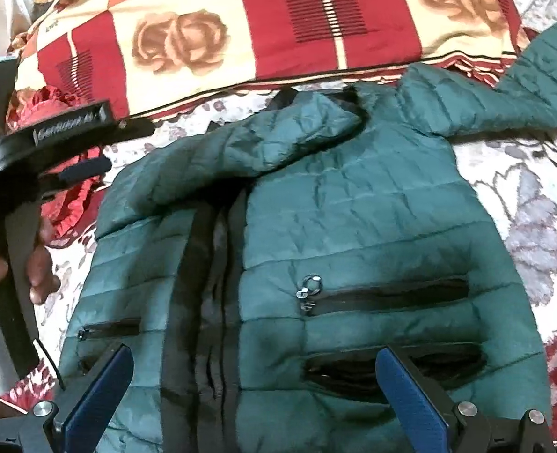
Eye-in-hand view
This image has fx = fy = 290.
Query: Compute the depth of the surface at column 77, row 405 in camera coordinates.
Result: approximately 0.06 metres
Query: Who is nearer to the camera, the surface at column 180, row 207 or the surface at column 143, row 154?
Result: the surface at column 180, row 207
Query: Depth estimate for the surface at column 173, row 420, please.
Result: approximately 0.16 metres
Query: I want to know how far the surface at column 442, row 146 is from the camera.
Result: approximately 0.23 metres
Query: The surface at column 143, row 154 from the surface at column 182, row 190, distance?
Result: approximately 0.32 metres
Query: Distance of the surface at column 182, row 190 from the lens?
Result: approximately 0.31 metres
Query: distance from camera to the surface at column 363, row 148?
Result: approximately 0.27 metres
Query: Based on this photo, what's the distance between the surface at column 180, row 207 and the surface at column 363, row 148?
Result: approximately 0.20 metres
